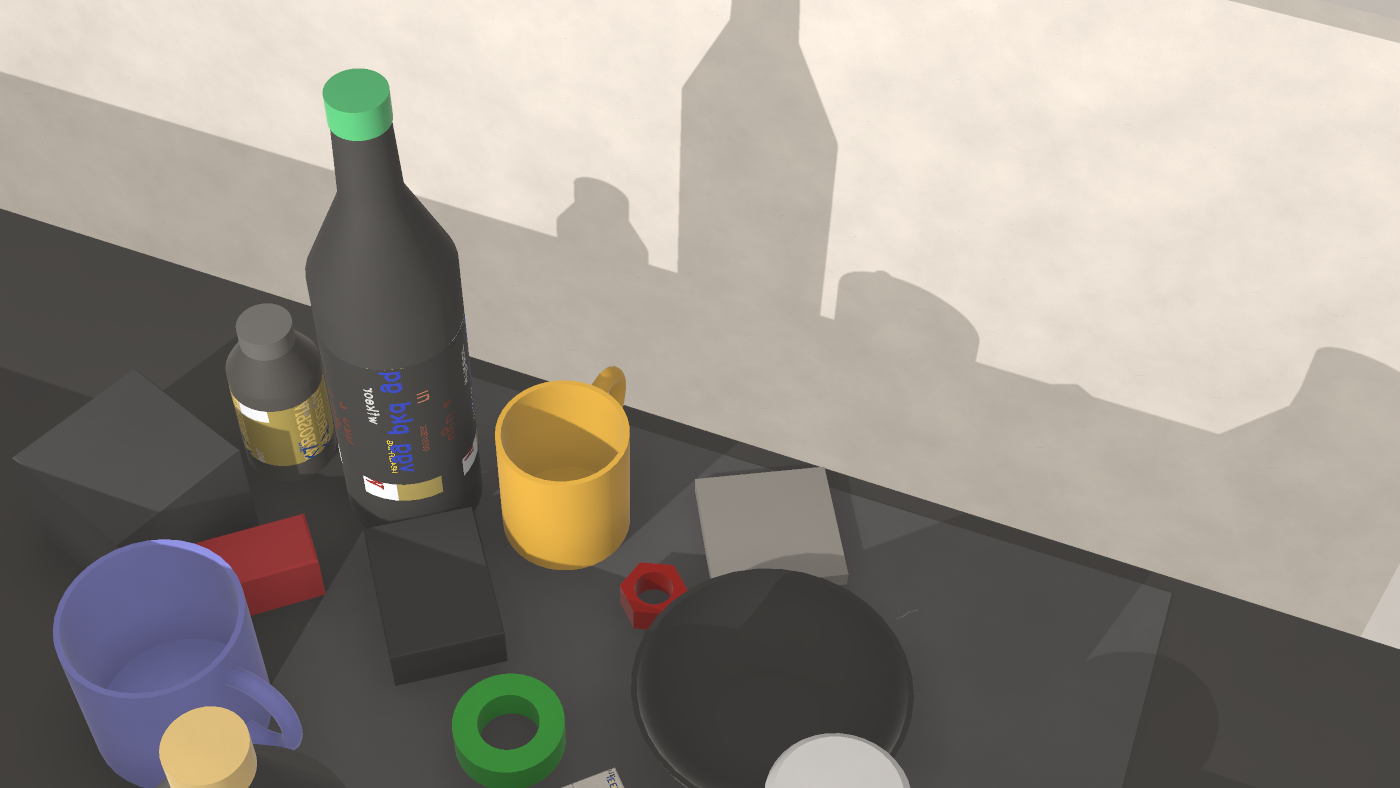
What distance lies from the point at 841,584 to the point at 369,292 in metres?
0.32

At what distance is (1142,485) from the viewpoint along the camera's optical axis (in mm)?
1425

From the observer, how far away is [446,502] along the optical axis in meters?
1.06

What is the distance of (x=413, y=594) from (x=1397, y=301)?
639mm

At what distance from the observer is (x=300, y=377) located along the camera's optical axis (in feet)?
3.45

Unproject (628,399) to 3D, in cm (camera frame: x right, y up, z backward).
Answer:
(-5.8, -0.4, -157.9)

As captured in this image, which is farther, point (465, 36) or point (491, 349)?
point (491, 349)

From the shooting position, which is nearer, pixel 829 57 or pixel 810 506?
pixel 810 506

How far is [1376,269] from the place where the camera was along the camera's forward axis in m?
1.20

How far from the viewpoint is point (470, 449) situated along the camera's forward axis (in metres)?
1.05

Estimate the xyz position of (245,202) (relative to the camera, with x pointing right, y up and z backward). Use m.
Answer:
(-0.370, 0.156, -1.573)

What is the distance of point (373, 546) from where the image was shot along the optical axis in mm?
1043

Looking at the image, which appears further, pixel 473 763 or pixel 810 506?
pixel 810 506

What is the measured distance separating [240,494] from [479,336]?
0.55m

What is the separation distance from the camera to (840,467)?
154.3 centimetres

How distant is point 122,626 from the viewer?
100.0 cm

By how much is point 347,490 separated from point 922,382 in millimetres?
503
